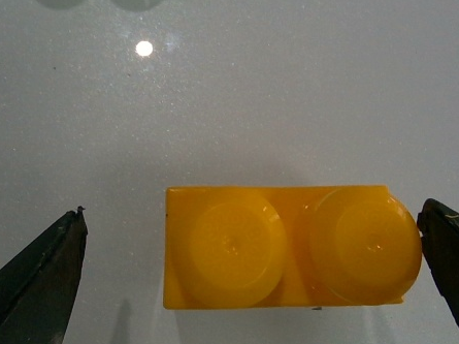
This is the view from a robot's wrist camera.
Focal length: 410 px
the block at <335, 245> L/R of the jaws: right
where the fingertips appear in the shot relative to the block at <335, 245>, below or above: above
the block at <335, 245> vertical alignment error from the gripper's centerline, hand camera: 0.002 m down
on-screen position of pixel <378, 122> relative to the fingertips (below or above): above
